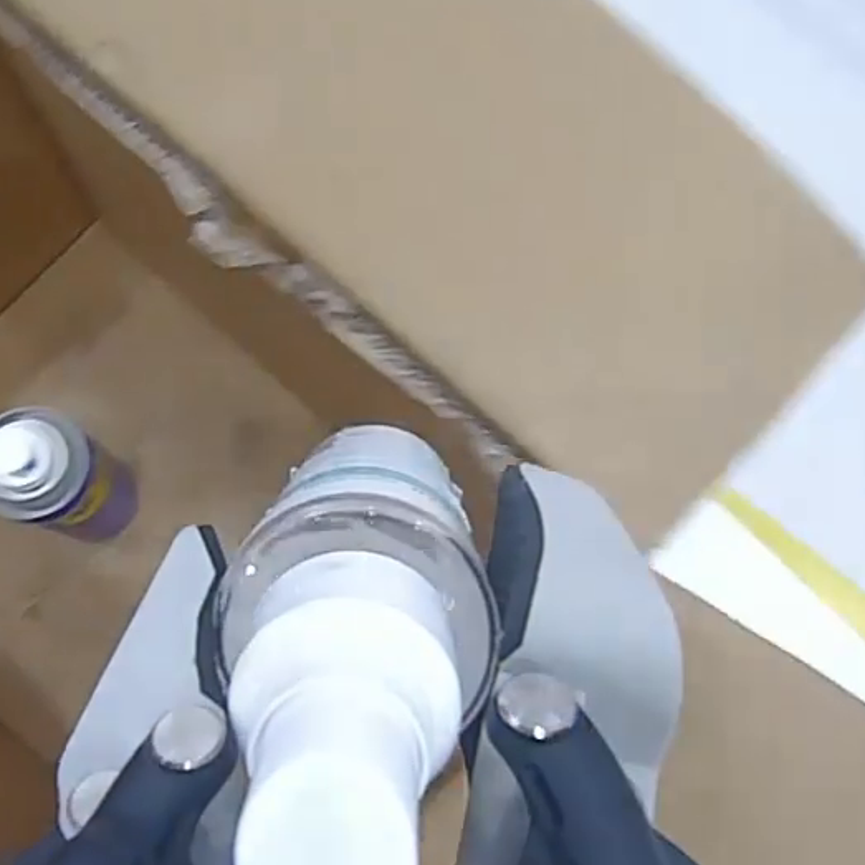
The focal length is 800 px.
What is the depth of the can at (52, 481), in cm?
30.4
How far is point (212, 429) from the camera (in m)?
0.395
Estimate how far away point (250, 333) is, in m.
0.365
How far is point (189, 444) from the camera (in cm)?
39.4
